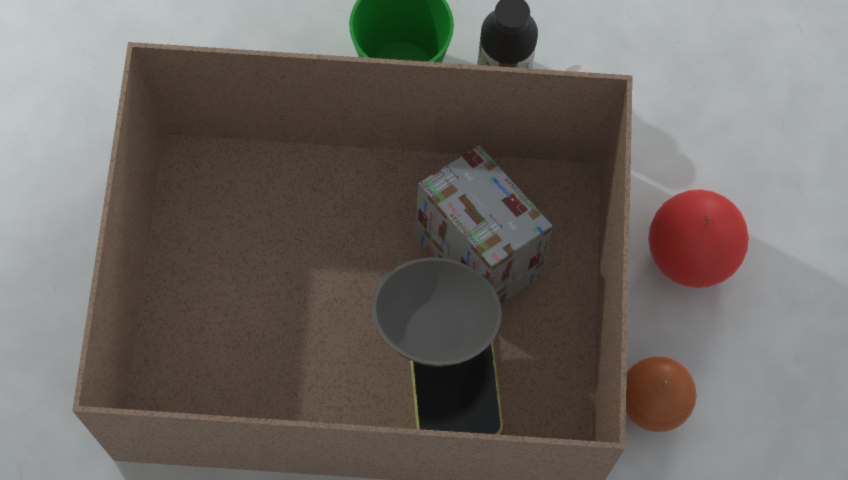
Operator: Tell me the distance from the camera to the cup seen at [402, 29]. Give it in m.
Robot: Around 1.37 m
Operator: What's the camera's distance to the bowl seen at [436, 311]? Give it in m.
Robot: Around 1.24 m
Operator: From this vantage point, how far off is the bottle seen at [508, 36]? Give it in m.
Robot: Around 1.28 m
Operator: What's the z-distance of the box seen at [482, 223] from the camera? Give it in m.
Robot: Around 1.22 m
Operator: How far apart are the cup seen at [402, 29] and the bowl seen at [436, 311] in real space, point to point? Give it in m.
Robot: Around 0.28 m
